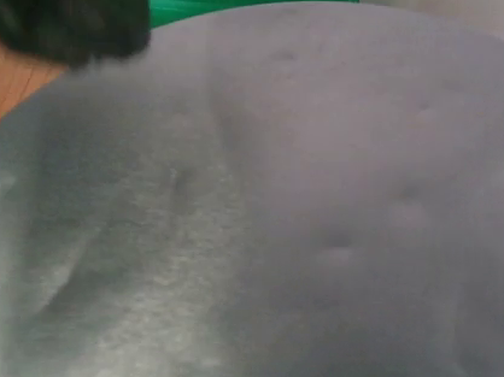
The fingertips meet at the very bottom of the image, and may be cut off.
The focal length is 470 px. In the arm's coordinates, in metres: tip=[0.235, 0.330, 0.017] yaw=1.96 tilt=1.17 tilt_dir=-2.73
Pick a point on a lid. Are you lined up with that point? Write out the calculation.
Lid: at (322, 269)
Where the gripper would land if lowered straight down: (315, 374)
Gap right in the picture ≈ 0.004 m
Gap up in the picture ≈ -0.012 m (measured in the arm's xy plane; from this camera angle, the point appears above the landing spot)
Picture right, in the arm's axes = (cos(yaw), sin(yaw)) = (cos(1.96), sin(1.96)) = (-0.379, 0.925)
Picture up, in the arm's axes = (-sin(yaw), cos(yaw)) = (-0.925, -0.379)
Move = gap right × picture right + gap up × picture up = 0.004 × (-0.379, 0.925) + (-0.012) × (-0.925, -0.379) = (0.010, 0.008) m
Target = tip + move = (0.235, 0.330) + (0.010, 0.008) = (0.245, 0.338) m
Length of the move = √(0.010² + 0.008²) = 0.013 m
Lined up (within 0.02 m)? 0.013 < 0.02, so yes
